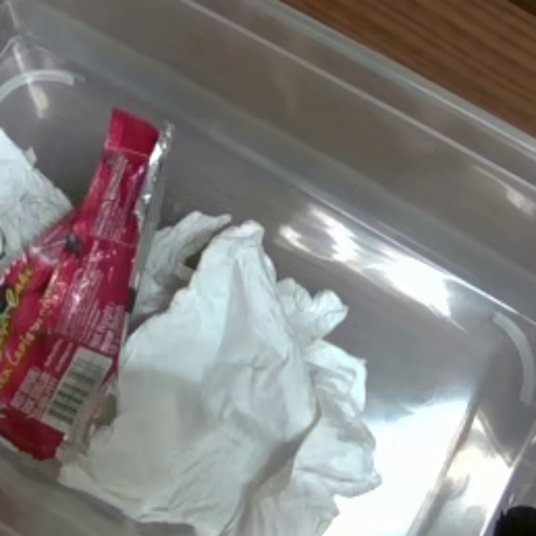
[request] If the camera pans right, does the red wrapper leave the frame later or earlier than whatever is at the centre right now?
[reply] Earlier
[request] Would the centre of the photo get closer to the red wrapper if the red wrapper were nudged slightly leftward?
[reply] No
